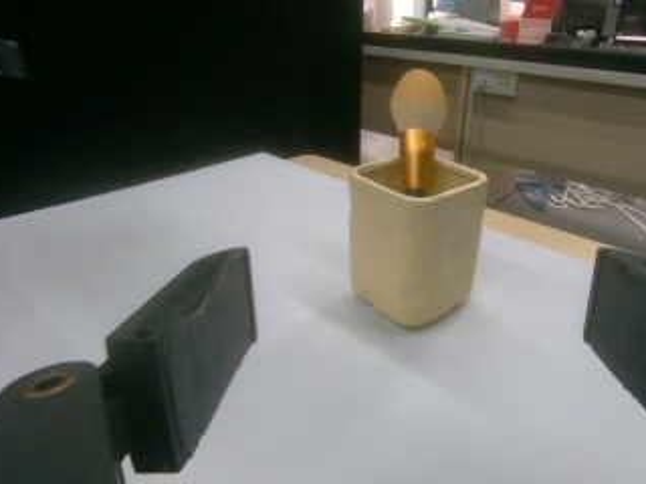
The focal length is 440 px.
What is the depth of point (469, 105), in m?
1.711
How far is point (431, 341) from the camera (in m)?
0.324
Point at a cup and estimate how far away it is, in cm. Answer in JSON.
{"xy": [412, 234], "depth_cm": 29.1}
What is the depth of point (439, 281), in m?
0.319
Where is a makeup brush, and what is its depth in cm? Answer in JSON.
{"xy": [418, 99], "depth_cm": 33.7}
